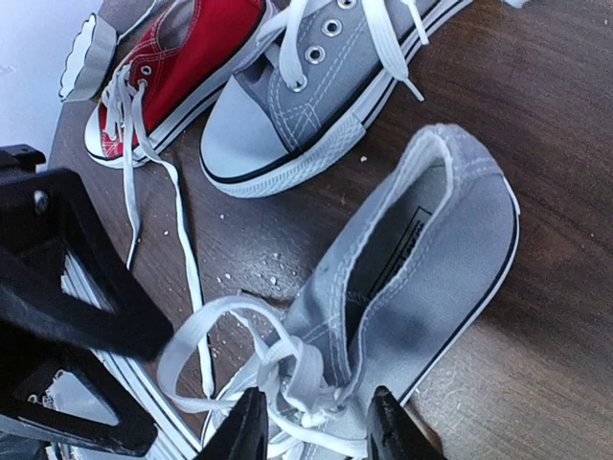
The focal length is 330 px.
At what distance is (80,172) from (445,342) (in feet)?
1.626

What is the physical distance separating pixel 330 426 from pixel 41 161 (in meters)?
0.165

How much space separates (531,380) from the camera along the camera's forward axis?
12.1 cm

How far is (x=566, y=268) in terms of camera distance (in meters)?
0.116

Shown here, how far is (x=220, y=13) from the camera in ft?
0.551

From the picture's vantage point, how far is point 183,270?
0.247 meters

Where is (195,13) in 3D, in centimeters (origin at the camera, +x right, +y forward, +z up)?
(-7.6, 17.3, 14.1)

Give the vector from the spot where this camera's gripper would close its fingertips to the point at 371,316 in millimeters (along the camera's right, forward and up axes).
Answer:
(21, 27, 21)

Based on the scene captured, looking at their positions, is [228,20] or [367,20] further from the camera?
[228,20]

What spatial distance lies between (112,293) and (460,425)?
0.560 ft

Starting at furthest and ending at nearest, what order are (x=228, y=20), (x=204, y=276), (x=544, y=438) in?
(x=204, y=276)
(x=228, y=20)
(x=544, y=438)

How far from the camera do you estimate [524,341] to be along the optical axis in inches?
4.91

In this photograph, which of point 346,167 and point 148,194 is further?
point 148,194

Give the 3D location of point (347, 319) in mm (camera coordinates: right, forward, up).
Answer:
(13, 115, -33)

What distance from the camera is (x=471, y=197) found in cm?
9.1

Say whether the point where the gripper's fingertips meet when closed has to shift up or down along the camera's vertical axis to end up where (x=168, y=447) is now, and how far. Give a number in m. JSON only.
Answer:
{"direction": "down", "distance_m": 0.180}

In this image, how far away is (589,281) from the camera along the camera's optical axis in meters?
0.110

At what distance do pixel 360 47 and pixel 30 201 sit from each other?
0.475 ft

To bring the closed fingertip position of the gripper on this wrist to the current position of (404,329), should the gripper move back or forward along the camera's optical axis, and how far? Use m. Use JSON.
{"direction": "forward", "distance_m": 0.027}

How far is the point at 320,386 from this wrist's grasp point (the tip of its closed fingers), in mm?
14

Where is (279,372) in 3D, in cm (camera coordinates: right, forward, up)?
(-1.2, 11.8, -5.6)

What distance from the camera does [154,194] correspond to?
0.273 m

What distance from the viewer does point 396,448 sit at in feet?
0.198

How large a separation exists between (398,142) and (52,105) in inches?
28.85

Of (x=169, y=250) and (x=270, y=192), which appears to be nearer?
(x=270, y=192)

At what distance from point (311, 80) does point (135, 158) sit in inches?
7.89

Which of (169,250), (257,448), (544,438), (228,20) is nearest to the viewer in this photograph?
(257,448)
